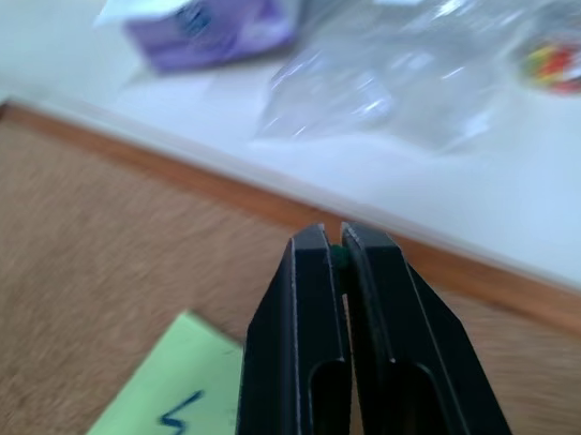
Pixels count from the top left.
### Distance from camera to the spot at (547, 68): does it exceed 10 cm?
Yes

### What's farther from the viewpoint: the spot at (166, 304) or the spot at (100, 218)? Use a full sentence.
From the camera's viewpoint, the farther of the spot at (166, 304) and the spot at (100, 218) is the spot at (100, 218).

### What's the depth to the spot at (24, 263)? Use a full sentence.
By my estimate, the spot at (24, 263) is 19.0 cm from the camera.

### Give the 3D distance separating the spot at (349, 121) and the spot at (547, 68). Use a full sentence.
The distance of the spot at (349, 121) from the spot at (547, 68) is about 14.1 cm.

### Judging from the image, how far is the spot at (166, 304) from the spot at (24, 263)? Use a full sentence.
From the spot at (166, 304) to the spot at (24, 263) it is 7.7 cm.

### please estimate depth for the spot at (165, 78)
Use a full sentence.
Along the camera's viewing axis, the spot at (165, 78) is 35.1 cm out.

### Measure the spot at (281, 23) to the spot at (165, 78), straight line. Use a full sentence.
distance from the spot at (281, 23) to the spot at (165, 78) is roughly 11.1 cm

